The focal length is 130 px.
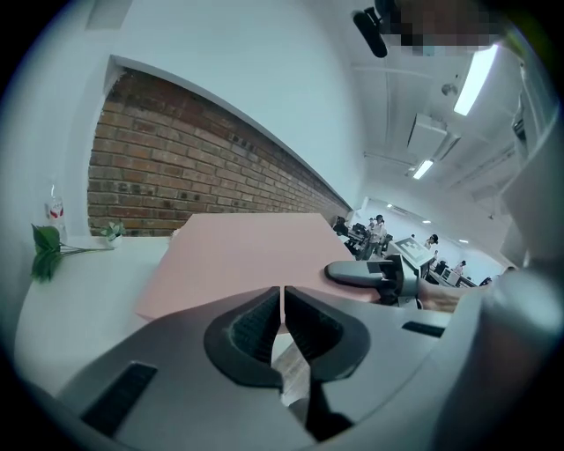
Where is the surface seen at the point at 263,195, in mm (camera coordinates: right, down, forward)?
(-146, -250, 1117)

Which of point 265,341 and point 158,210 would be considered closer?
point 265,341

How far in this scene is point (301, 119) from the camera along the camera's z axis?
2.908ft

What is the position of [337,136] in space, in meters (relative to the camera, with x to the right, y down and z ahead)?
(0.729, -1.123, 1.457)

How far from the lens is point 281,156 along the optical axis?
1.079 metres

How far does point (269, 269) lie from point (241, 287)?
0.044 meters

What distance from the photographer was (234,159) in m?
0.787

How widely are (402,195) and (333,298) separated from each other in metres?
5.093

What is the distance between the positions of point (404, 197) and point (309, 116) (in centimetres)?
437.2

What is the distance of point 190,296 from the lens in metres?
0.135

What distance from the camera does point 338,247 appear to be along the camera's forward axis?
0.737 ft

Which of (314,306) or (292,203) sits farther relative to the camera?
(292,203)

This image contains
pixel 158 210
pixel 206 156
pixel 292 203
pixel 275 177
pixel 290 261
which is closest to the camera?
pixel 290 261

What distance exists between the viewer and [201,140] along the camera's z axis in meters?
0.583

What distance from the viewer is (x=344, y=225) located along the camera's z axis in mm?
2586

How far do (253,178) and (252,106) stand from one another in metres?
0.491

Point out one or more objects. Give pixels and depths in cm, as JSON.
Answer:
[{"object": "folder", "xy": [237, 255], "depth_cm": 19.0}]

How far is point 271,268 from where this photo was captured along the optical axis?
0.176 meters
